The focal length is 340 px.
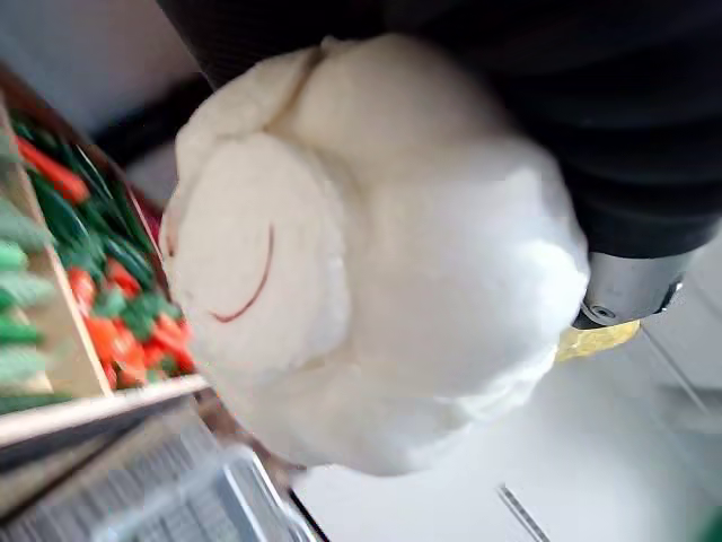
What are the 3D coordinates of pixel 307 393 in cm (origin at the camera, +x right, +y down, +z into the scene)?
(-1.2, 2.2, 6.7)

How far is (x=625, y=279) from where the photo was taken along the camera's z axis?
0.080 m

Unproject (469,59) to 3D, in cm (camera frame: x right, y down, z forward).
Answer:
(1.6, -3.7, 5.6)

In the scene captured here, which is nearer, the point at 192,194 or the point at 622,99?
the point at 622,99

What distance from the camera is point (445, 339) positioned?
59mm

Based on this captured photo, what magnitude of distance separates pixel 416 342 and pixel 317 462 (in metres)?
0.035

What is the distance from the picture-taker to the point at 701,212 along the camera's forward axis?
0.189ft

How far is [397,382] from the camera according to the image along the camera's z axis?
63 mm

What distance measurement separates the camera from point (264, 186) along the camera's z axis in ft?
0.203

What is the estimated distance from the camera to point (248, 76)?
6.0 centimetres

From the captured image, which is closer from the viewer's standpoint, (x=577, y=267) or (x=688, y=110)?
(x=688, y=110)

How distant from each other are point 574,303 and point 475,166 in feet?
0.121

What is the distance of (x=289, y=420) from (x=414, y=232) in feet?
0.149

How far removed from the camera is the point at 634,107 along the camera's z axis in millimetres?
49

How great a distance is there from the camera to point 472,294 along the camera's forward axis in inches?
2.23

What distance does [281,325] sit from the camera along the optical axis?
0.061 m

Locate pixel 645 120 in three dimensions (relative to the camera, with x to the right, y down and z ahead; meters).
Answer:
(0.040, -0.023, 0.049)

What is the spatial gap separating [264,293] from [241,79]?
3.8cm

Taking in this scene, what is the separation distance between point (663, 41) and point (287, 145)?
0.183 feet

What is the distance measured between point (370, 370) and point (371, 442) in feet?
0.047

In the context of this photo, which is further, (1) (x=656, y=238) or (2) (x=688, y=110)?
(1) (x=656, y=238)
